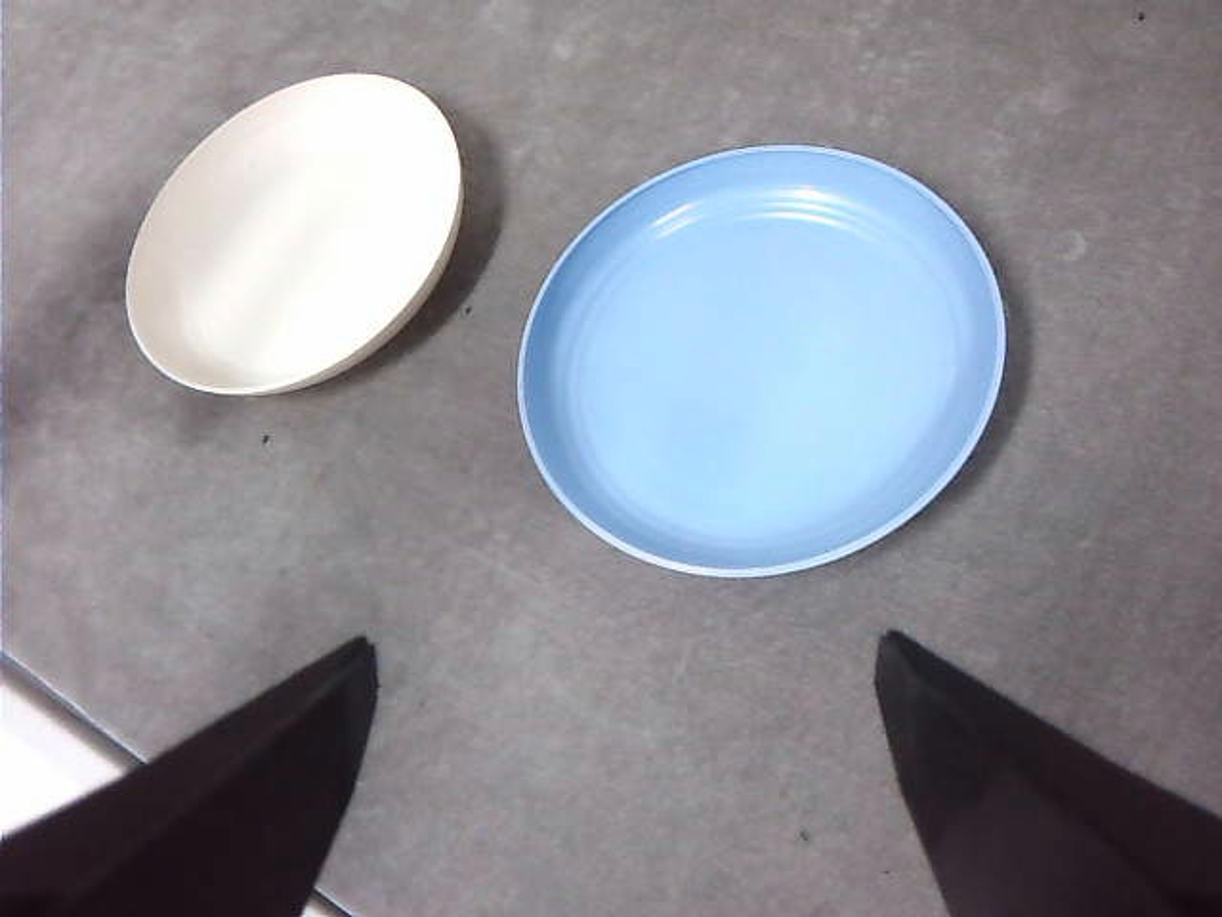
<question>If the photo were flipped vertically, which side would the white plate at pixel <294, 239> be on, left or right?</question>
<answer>left</answer>
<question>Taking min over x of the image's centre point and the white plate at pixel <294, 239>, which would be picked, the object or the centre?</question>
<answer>the object</answer>
